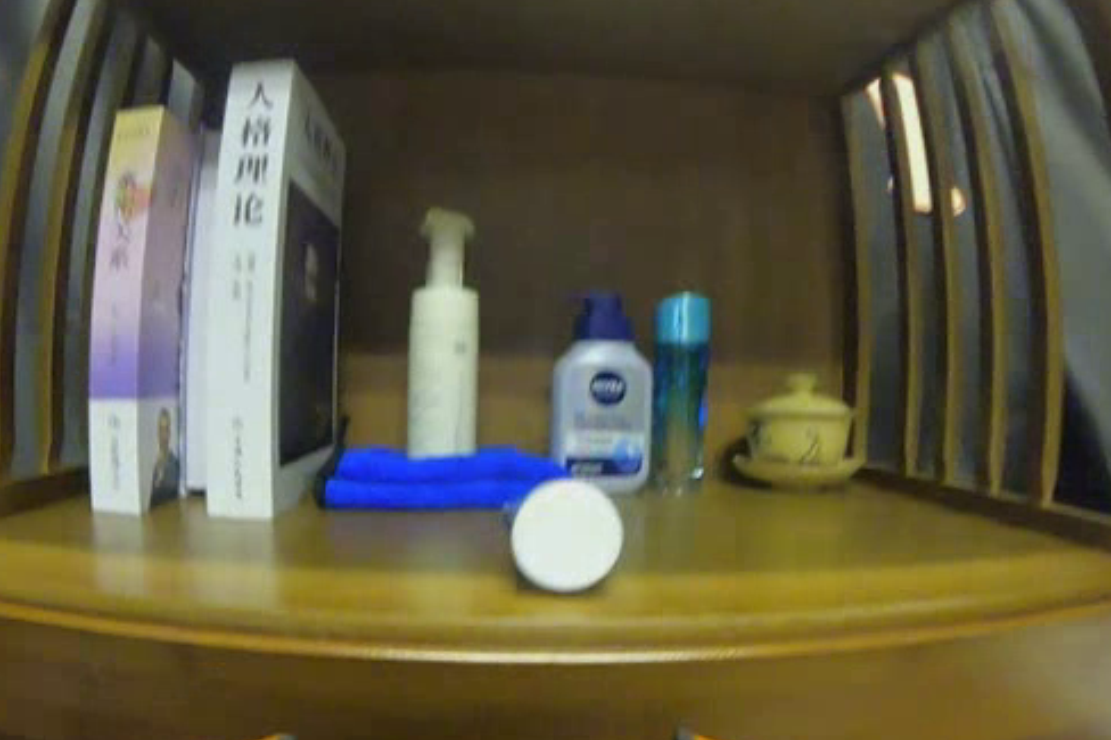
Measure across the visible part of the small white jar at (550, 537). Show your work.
Real span ≈ 3.8 cm
Edges: (508, 537), (624, 537)
Apparent span = 624 - 508 = 116 px
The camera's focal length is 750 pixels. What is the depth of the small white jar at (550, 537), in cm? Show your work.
Depth = focal length * real span / apparent span = 750 * 3.8 / 116 = 24.6 cm
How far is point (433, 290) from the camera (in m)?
0.443
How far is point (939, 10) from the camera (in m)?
0.330
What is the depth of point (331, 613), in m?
0.216
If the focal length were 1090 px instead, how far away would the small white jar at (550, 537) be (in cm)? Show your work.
Depth = focal length * real span / apparent span = 1090 * 3.8 / 116 = 35.7 cm
